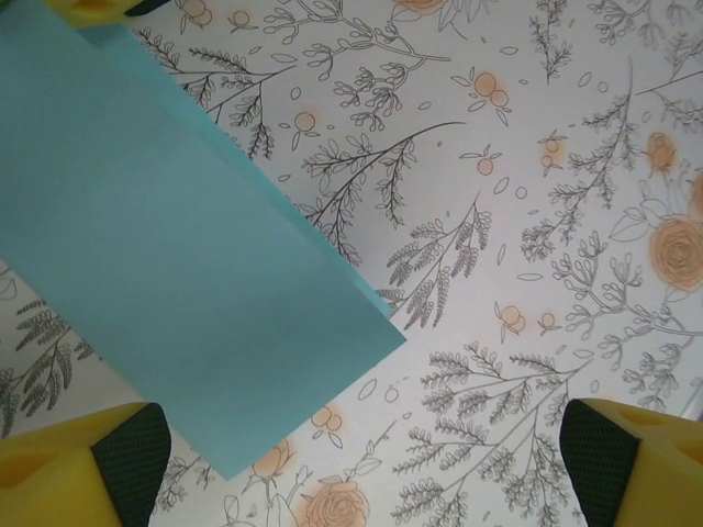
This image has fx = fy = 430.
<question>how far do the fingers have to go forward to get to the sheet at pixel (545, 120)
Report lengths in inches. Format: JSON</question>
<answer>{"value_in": 6.3}</answer>
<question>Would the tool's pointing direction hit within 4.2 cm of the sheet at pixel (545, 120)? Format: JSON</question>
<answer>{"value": false}</answer>
